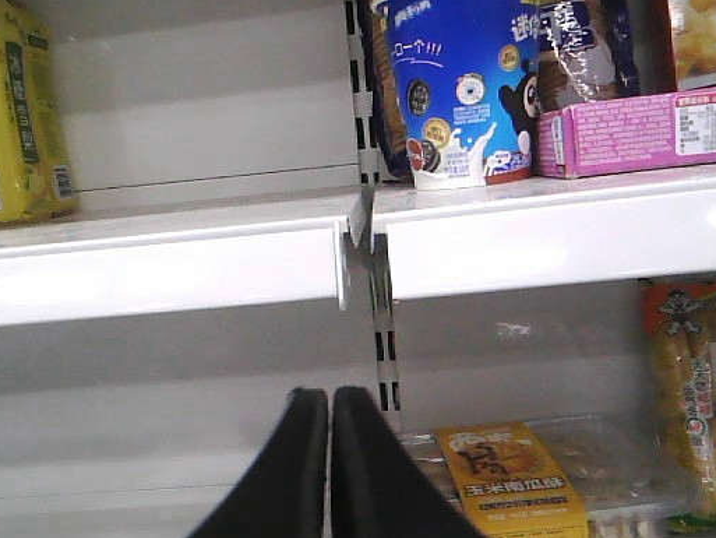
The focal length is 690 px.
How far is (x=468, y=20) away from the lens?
0.357 m

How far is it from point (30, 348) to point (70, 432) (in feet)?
0.310

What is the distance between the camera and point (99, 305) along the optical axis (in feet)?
0.932

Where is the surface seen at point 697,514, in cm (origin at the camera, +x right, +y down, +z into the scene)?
(26.9, 19.6, 56.6)

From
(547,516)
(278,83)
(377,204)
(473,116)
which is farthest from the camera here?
(278,83)

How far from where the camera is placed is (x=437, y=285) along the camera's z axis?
0.251 metres

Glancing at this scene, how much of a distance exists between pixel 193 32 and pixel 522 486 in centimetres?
46.2

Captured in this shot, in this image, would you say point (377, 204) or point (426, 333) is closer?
point (377, 204)

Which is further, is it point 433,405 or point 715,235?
point 433,405

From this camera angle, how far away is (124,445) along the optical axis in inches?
27.16

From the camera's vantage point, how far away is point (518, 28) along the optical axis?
0.368m

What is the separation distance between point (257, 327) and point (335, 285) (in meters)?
0.399

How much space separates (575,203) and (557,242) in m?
0.015

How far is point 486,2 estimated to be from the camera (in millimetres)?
356

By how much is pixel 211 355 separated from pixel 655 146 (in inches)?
18.15

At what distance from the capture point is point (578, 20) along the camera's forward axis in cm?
50.0

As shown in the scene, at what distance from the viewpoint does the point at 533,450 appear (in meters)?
0.524

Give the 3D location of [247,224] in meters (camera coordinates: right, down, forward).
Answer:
(-0.047, -0.019, 0.290)

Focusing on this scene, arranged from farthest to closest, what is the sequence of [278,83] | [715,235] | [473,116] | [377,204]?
[278,83] → [473,116] → [377,204] → [715,235]

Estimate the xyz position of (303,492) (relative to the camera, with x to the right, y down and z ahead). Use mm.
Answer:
(-7, 27, 82)

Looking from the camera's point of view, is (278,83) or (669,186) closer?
(669,186)

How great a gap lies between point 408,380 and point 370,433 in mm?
571

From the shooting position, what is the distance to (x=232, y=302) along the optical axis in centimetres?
28.1
